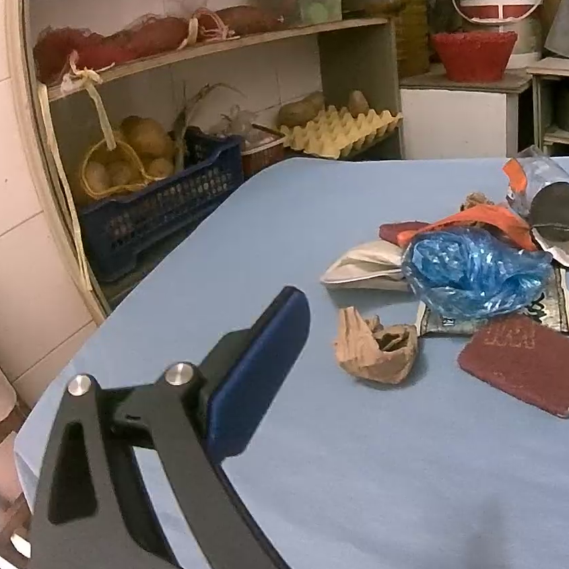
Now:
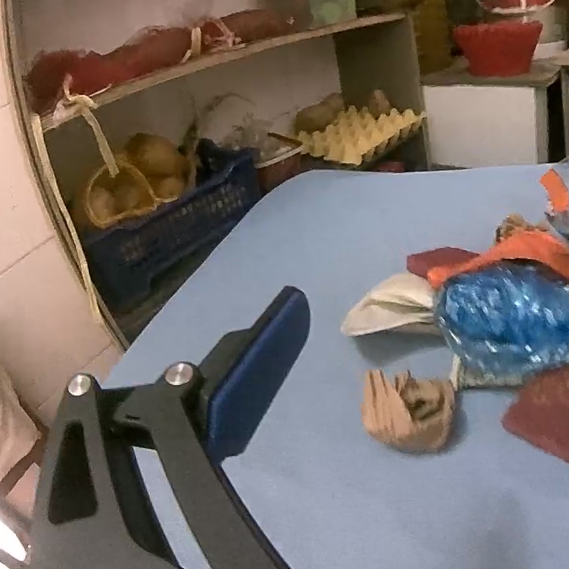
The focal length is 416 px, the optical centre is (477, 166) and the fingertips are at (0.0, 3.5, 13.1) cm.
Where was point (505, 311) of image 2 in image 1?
[463, 262]
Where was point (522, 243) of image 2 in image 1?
[482, 212]
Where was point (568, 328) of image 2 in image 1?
[518, 280]
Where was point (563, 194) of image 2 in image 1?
[521, 179]
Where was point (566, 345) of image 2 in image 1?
[516, 295]
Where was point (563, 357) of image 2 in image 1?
[512, 305]
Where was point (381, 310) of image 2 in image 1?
[356, 269]
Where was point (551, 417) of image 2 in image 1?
[500, 356]
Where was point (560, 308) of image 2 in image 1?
[511, 263]
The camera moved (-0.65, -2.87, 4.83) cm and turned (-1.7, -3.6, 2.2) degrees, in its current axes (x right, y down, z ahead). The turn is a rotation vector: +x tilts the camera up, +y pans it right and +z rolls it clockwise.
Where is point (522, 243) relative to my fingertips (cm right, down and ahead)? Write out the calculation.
Match in image 1: (482, 212)
Lens distortion: small
With the camera's turn undone = (482, 212) rotated by (1.7, 3.6, -2.2) degrees = (510, 199)
Parallax in y = 199 − 243 = -44 px
Pixels from centre = 199 − 166 = 33 px
Depth = (focal length × move down − pixels from centre × move ahead) / parallax = (416 × (-2.87) − 33 × 4.83) / (-44) = (-1193.92 − 159.39) / (-44) = -1353.31 / (-44) = 30.8 cm
Right of the camera = (x − centre x) × depth / focal length = (522 − 477) × 30.8 / 416 = 3.3 cm
Down from the camera = (y − centre y) × depth / focal length = (243 − 166) × 30.8 / 416 = 5.7 cm
Offset = (right, down, depth) − fingertips = (3.3, 5.7, 30.8) − (0.0, 3.5, 13.1) = (3.3, 2.2, 17.7) cm
If I closed now, would that point be between the fingertips? no
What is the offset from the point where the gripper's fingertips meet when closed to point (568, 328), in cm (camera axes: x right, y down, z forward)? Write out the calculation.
Match in image 1: (518, 280)
Lens distortion: too large to triangulate
Estimated depth ≈ 24.1 cm
Right of the camera ≈ 5.7 cm
Down from the camera ≈ 10.1 cm
Offset = (right, down, depth) − fingertips = (5.7, 10.1, 24.1) − (0.0, 3.5, 13.1) = (5.7, 6.6, 11.0) cm
If I closed now, would that point be between the fingertips? no
